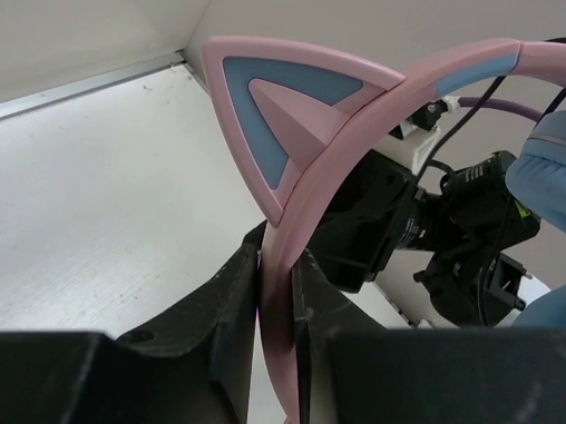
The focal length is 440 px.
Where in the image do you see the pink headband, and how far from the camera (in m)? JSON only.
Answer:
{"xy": [319, 135], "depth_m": 0.115}

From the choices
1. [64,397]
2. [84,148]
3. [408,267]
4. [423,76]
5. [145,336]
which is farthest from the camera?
[408,267]

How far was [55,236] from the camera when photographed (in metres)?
0.563

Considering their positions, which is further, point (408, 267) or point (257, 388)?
point (408, 267)

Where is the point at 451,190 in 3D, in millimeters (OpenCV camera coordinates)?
(146, -18, 370)

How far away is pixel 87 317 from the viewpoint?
0.540m

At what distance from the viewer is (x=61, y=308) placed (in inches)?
20.85

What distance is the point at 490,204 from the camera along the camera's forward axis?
348 mm

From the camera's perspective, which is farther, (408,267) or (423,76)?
(408,267)

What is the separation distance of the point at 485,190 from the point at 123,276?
458 mm

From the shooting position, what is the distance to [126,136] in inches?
27.22

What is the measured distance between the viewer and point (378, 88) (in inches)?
4.44

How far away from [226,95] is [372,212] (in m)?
0.232

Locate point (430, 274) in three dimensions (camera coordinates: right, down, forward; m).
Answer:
(0.138, 0.058, 0.401)

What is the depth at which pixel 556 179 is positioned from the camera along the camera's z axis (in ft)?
0.423

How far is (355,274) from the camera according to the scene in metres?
0.346

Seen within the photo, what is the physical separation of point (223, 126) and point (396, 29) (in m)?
0.619

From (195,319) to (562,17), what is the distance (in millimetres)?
632
